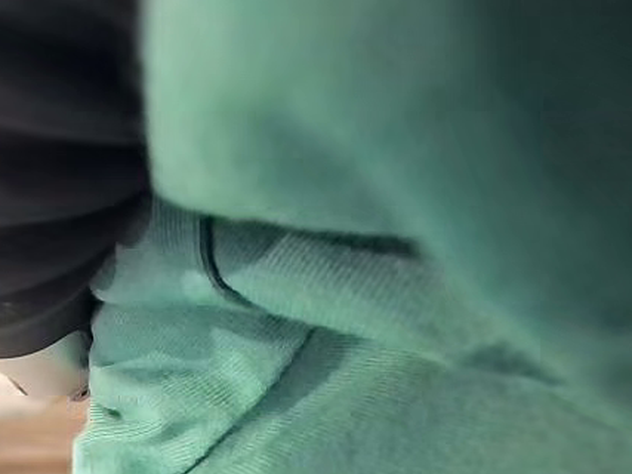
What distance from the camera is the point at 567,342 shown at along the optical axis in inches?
2.23

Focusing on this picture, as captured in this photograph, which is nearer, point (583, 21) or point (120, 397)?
point (583, 21)

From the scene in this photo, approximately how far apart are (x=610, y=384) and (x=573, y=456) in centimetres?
1.4

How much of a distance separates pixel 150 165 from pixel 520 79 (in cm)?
4.4

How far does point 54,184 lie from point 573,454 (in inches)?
3.16

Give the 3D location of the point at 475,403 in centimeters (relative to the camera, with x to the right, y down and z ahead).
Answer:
(2.4, 2.5, 6.9)

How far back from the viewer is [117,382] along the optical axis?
0.076m

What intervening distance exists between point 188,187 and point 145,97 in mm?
13

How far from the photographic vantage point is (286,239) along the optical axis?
63 mm

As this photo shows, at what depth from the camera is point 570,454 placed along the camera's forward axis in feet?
0.210

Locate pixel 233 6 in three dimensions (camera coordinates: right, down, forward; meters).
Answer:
(-0.008, -0.021, 0.044)

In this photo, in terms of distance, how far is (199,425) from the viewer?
0.075 metres

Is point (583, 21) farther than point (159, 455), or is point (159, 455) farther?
point (159, 455)

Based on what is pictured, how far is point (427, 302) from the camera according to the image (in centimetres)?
6.0

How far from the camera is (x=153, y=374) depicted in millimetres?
74

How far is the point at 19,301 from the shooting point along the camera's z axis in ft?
0.229

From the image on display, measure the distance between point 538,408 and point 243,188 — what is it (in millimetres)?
51

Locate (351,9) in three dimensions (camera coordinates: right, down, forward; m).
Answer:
(0.003, -0.020, 0.043)

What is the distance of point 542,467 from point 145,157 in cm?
7.2

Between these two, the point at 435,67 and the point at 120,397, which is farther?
the point at 120,397

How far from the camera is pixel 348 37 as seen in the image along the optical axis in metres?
0.045
